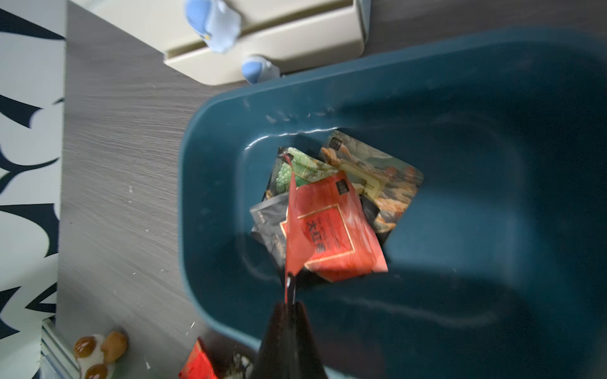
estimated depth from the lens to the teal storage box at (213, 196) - 0.198 meters
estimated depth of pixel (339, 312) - 0.168 meters
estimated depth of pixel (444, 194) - 0.147 meters
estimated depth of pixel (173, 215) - 0.278 meters
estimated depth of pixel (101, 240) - 0.364 meters
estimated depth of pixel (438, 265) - 0.150 meters
